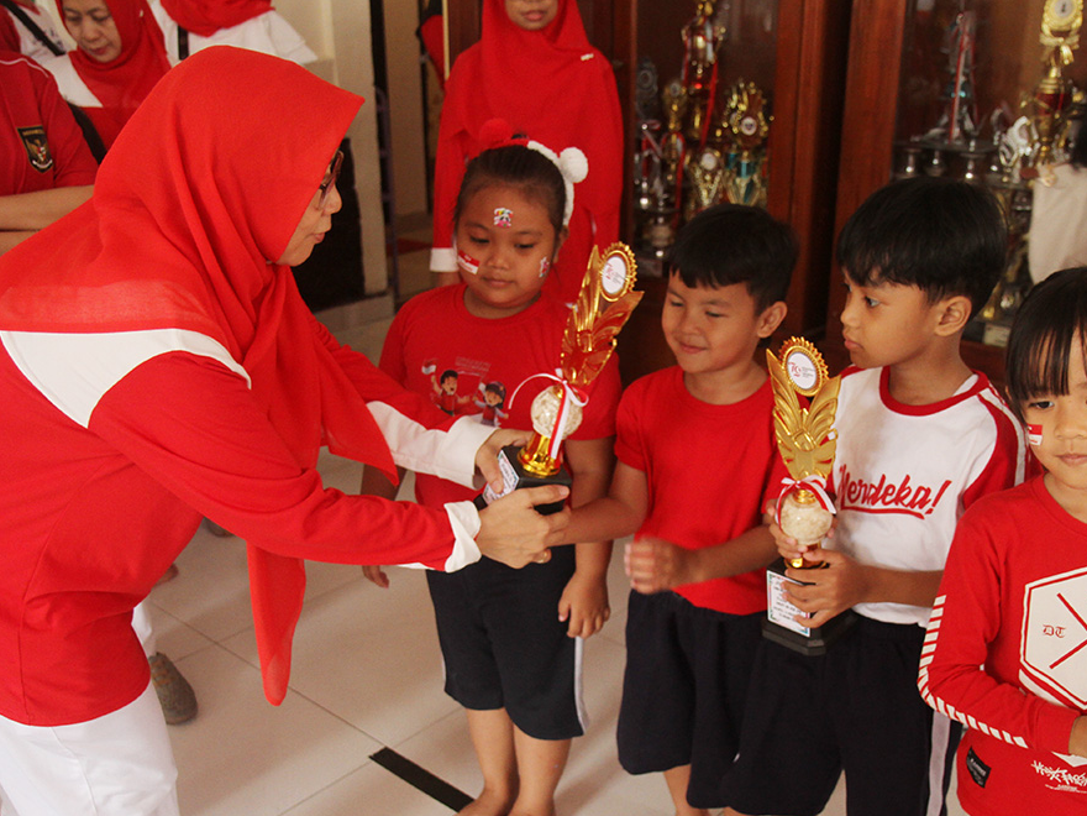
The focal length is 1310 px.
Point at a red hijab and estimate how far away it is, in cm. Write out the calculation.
Pixel: (205, 265)
Opposite edges: (169, 74), (282, 695)
Span in pixels = √((282 - 169)² + (695 - 74)²) = 631 px
Real span ≈ 74.3 cm
Depth = focal length × real span / span in pixels = 1310 × 74.3 / 631 = 154.3 cm
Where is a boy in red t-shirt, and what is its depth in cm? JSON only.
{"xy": [699, 537], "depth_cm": 185.1}
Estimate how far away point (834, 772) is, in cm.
180.8
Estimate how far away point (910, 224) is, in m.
1.619
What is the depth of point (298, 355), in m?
1.719
